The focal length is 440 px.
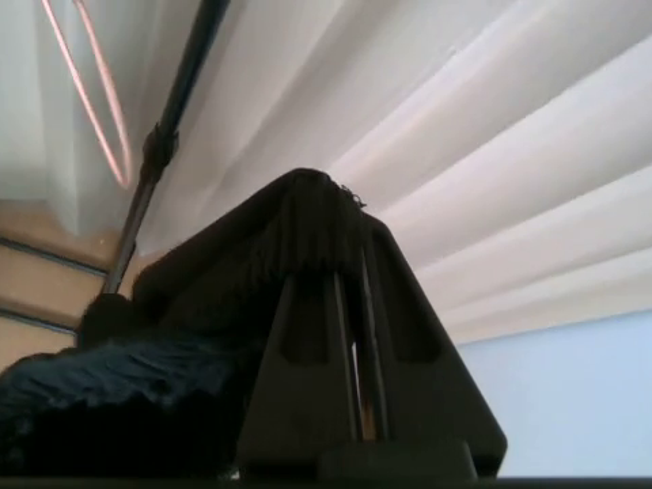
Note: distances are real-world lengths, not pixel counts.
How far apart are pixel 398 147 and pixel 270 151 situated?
0.774 feet

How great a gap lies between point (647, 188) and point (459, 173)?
24.8cm

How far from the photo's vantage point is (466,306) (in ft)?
3.664

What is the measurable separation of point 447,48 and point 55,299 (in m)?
1.077

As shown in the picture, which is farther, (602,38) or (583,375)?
(583,375)

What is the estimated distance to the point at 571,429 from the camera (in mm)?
1021

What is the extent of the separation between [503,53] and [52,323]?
1.128 m

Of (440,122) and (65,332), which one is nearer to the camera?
(440,122)

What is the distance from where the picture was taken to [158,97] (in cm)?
68.5

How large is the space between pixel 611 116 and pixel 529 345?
2.648 ft

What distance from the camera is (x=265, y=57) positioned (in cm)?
59.0

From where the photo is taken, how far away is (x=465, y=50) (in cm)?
49.8

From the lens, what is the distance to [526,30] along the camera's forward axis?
0.457 metres

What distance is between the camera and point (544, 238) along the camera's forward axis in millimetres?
788

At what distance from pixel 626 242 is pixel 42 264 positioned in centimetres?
128.1

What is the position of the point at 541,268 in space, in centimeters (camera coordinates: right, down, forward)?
(42.5, 4.8, 88.0)

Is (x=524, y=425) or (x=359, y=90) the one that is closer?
(x=359, y=90)

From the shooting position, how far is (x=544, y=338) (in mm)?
1151

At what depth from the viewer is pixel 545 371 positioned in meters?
1.123

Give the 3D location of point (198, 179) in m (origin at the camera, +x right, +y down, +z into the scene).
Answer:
(-0.273, -0.138, 0.929)

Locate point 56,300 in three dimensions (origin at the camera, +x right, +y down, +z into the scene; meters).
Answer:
(-0.689, 0.144, 1.082)

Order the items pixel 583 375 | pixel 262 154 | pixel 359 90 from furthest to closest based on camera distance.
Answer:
pixel 583 375
pixel 262 154
pixel 359 90

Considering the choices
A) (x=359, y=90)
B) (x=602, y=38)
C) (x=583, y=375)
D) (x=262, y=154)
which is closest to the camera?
(x=602, y=38)
